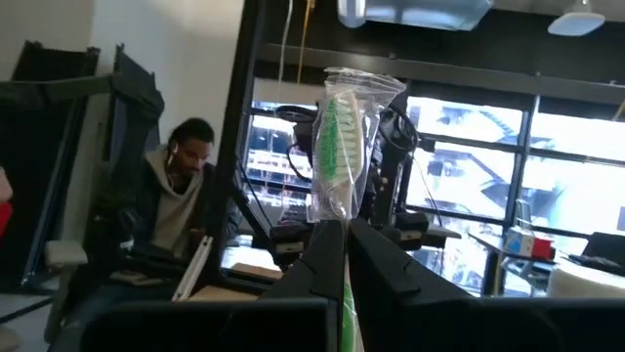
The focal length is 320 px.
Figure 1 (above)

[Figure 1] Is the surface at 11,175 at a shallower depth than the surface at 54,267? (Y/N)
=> N
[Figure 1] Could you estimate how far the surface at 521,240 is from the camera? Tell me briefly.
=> 2.15 m or so.
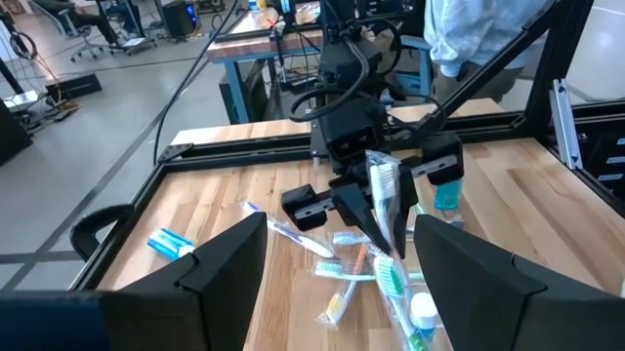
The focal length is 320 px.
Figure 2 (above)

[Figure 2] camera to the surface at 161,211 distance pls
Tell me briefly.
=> Roughly 0.55 m.
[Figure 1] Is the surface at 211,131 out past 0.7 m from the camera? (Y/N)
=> Y
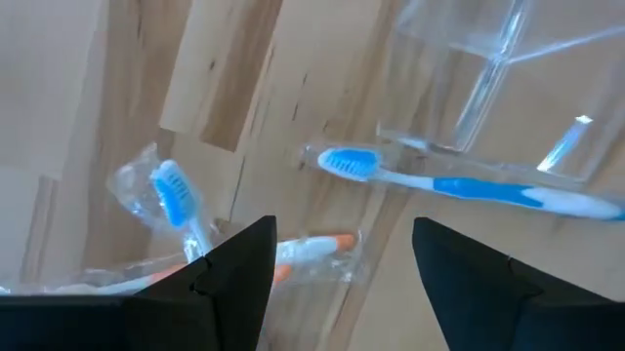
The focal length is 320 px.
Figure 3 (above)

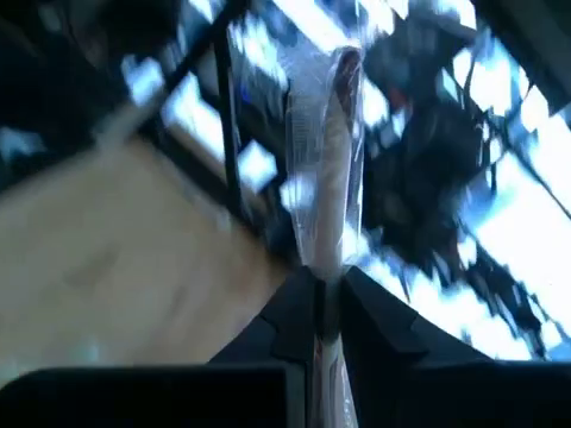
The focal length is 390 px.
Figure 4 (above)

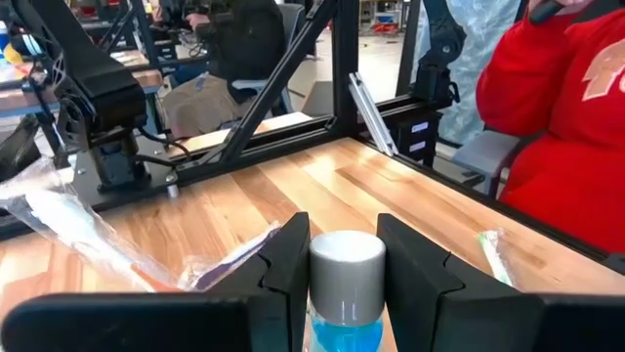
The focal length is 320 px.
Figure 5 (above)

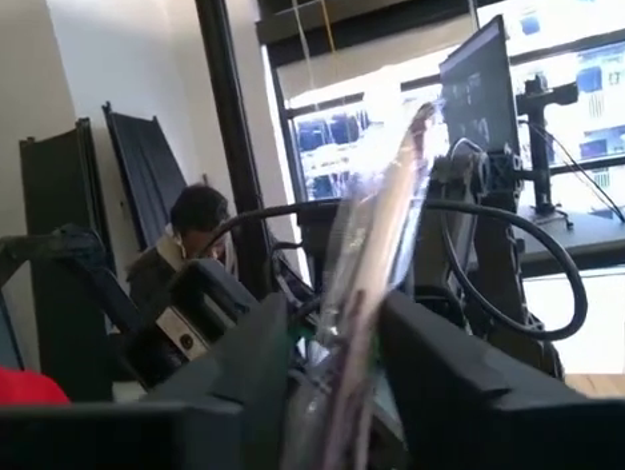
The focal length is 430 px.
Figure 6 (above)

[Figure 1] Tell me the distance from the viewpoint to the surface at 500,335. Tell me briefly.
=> Somewhere near 0.04 m.
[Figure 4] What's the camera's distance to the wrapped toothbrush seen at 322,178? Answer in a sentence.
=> I'd say 0.10 m.
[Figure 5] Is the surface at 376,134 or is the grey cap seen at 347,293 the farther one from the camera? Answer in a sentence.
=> The surface at 376,134 sits farther back.
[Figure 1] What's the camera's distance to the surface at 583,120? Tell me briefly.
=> Estimated at 3.26 m.
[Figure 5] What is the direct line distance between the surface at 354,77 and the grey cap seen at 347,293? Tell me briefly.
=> roughly 0.48 m
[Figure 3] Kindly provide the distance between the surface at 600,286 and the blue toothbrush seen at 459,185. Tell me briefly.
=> approx 0.12 m
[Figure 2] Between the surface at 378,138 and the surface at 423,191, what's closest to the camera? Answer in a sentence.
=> It looks like the surface at 378,138 is nearer.
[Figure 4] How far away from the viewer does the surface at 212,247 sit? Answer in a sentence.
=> The camera is 0.63 m from the surface at 212,247.
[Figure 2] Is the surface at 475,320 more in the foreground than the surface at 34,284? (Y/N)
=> Y
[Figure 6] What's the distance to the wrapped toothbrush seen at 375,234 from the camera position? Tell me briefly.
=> 0.10 m or so.
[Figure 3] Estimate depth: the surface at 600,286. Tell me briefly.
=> Depth: 0.20 m.
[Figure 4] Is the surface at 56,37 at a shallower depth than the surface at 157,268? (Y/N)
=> N
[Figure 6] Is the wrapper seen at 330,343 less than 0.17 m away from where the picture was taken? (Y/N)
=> Y
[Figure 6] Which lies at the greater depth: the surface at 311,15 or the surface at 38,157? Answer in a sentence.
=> I'd go with the surface at 311,15.
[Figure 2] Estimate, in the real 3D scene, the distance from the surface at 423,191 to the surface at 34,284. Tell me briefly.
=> Roughly 1.90 m in a straight line.
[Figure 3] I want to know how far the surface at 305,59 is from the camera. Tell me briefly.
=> 0.17 m from the camera.
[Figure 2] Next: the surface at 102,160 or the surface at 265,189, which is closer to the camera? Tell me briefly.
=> The surface at 265,189, it seems.
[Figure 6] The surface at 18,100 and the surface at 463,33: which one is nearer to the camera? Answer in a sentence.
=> The surface at 18,100 is closer.
